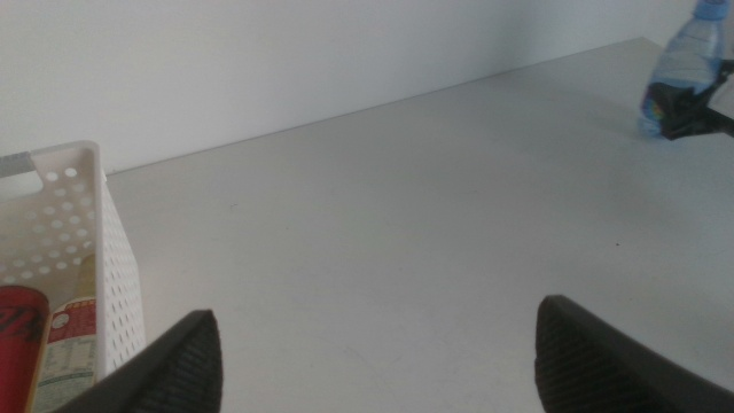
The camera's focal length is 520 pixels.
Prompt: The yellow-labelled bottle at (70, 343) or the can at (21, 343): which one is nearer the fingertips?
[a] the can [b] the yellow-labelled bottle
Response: [b] the yellow-labelled bottle

